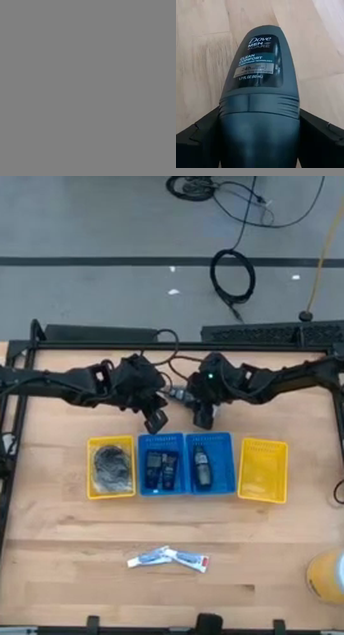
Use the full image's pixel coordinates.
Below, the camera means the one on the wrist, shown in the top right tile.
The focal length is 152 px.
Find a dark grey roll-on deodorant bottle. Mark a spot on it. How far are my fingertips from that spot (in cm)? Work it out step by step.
Where the fingertips would meet: pixel (254, 111), depth ≈ 10.9 cm
Dark grey roll-on deodorant bottle: pixel (258, 94), depth ≈ 7.6 cm
Forward = object depth - fingertip depth = 7.6 - 10.9 = -3.3 cm
Right of the fingertips ≈ -0.1 cm
Down from the fingertips ≈ -1.4 cm
Total distance = √(forward² + right² + down²) = √((-3.3)² + (-0.1)² + (-1.4)²) = 3.6 cm
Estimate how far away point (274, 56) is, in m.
0.090
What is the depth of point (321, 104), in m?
0.120
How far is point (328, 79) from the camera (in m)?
0.129
